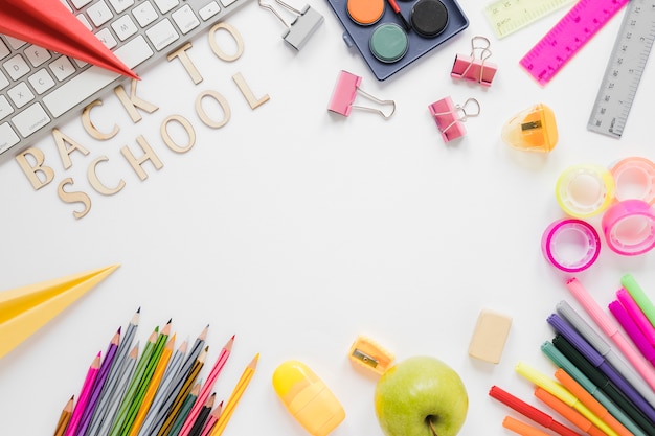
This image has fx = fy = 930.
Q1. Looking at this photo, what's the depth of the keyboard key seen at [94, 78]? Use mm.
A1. 685 mm.

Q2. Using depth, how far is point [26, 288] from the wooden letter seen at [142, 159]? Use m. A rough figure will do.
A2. 0.13 m.

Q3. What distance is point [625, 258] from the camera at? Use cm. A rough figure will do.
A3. 70 cm.

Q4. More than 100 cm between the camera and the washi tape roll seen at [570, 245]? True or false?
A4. False.

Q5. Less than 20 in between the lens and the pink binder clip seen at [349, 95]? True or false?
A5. False.

